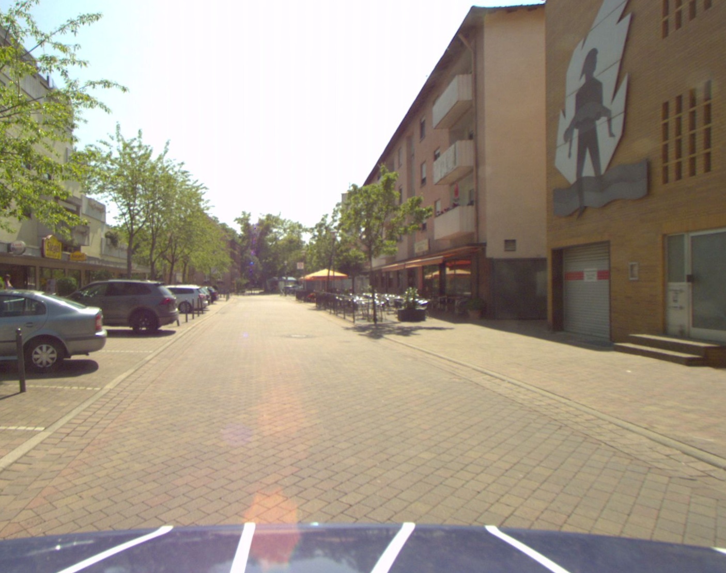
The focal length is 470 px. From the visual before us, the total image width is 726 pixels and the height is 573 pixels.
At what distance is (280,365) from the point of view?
9.21 m

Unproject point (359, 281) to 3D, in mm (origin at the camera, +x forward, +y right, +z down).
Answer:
(64798, -1383, -674)

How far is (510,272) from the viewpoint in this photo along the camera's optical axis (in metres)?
20.7

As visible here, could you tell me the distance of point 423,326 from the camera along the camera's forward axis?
18.7 meters

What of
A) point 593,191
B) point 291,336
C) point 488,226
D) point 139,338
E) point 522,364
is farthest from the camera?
point 488,226

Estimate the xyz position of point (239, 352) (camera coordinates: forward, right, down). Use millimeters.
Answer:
(10930, -3065, 1605)

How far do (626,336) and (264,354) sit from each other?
8.24 meters

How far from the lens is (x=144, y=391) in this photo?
22.7 feet

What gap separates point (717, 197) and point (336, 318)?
50.2 feet

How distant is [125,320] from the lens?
12454mm

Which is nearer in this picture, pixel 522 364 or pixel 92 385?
pixel 92 385

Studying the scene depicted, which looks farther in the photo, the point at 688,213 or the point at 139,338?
the point at 139,338

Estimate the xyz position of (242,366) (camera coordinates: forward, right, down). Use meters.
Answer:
(9.10, -2.49, 1.60)

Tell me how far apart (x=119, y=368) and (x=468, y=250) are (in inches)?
660

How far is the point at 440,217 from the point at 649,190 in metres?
13.1

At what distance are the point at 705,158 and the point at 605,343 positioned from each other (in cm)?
506

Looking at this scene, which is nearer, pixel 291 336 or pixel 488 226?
pixel 291 336

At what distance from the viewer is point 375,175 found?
48.6 m

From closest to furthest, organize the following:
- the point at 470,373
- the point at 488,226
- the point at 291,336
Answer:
the point at 470,373 < the point at 291,336 < the point at 488,226

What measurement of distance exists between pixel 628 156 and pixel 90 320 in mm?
12156

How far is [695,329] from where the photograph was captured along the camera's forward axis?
423 inches

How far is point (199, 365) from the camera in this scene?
918cm

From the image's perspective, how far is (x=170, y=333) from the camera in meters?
14.1
